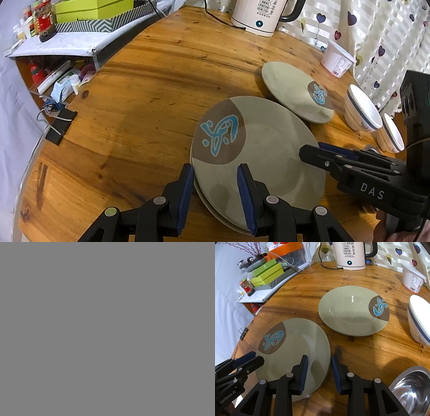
is the stacked green plates at (292,349) behind the surface at (367,282) depth-wise
(A) Yes (B) No
B

The surface at (327,322) — depth?
(A) 82 millimeters (B) 321 millimeters (C) 41 millimeters (D) 162 millimeters
D

what's the real distance the surface at (277,300) to the stacked green plates at (292,349)
(A) 230 millimeters (B) 48 millimeters (C) 22 millimeters (D) 105 millimeters
A

In terms of distance to the camera, which is greater: the surface at (317,341) or the surface at (277,300)?
(A) the surface at (277,300) (B) the surface at (317,341)
A

How far does the surface at (288,396) lie from the point of view of this shot?
(A) 27 millimeters (B) 49 millimeters
B

